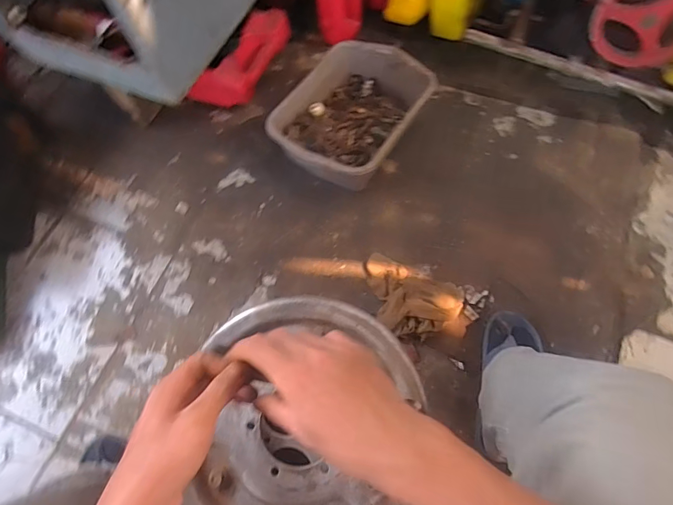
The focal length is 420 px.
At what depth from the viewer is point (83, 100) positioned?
107.5 centimetres

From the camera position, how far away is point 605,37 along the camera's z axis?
831 millimetres

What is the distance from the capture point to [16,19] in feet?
2.751

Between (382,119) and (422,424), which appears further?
(382,119)

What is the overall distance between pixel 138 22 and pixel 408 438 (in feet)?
2.433

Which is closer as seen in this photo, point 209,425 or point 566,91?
point 209,425

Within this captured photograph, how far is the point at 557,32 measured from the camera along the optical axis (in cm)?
93.3

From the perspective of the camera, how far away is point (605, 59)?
86.5 cm

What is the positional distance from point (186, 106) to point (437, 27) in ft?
2.183

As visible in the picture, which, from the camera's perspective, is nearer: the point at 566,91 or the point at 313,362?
the point at 313,362

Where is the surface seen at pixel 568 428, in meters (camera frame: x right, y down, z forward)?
(0.182, 0.138, 0.327)

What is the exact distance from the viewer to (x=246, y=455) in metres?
0.483

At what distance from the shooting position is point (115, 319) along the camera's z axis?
851 millimetres

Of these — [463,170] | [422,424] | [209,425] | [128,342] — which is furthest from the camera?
[463,170]

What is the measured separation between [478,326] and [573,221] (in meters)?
0.301

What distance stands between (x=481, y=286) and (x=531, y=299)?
0.098 m

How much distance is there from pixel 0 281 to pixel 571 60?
1.279m

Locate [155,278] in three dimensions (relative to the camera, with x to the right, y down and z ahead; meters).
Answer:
(-0.382, 0.056, 0.883)

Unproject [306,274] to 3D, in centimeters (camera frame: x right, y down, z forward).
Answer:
(-6.1, 4.5, 86.2)

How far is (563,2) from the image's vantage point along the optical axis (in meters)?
0.906

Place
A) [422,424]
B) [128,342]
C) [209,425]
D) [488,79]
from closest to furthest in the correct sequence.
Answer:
[422,424]
[209,425]
[128,342]
[488,79]

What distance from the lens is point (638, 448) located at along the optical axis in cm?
27.3

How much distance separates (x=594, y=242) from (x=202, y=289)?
2.636ft
